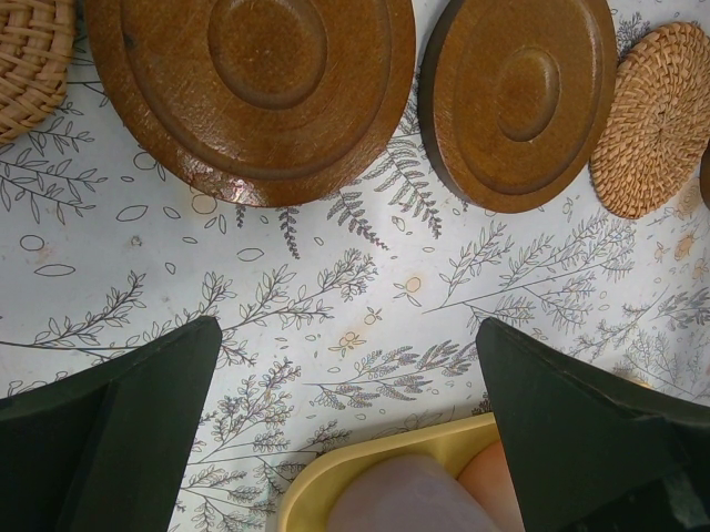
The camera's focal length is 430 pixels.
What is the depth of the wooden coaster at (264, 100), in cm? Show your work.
True span ≈ 10.1 cm
Edges: (112, 103), (405, 103)
Span in pixels = 405 - 112 = 293 px
Distance from the camera = focal length × true span / span in pixels = 430 × 10.1 / 293 = 14.8 cm
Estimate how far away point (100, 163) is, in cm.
14.1
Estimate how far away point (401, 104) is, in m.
0.17
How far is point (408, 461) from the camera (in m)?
0.24
